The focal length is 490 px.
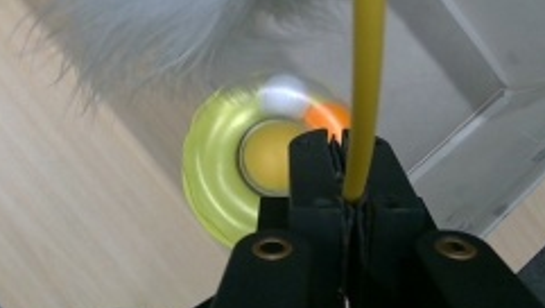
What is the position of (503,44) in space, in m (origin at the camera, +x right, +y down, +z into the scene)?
(0.241, -0.114, 0.499)

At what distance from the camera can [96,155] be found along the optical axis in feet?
1.60

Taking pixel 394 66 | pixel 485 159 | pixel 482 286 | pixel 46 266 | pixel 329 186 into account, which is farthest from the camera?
pixel 394 66

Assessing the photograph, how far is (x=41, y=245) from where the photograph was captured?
480mm

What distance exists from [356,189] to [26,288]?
1.569 ft

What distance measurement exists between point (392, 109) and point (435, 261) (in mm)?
463

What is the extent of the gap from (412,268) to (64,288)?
18.68 inches

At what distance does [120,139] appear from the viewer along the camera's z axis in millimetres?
491

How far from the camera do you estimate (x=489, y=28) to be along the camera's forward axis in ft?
1.65

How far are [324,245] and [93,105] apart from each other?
0.45 meters

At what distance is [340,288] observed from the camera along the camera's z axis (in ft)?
0.28

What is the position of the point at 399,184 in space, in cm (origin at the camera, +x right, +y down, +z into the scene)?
(2.3, 0.6, 8.9)

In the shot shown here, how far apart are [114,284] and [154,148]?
137 millimetres

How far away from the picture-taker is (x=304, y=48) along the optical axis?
20.07 inches

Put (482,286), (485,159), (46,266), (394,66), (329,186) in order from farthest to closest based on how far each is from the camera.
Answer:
(394,66), (46,266), (485,159), (329,186), (482,286)

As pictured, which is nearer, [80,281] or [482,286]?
[482,286]

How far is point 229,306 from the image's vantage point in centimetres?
6.2

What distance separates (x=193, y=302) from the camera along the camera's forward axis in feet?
1.61

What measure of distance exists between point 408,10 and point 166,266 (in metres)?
0.37

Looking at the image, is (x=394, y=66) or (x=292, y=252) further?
(x=394, y=66)

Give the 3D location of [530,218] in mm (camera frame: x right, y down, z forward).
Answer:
(284, 71, 532)

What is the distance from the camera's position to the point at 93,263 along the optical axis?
19.04 inches

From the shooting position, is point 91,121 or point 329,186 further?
point 91,121
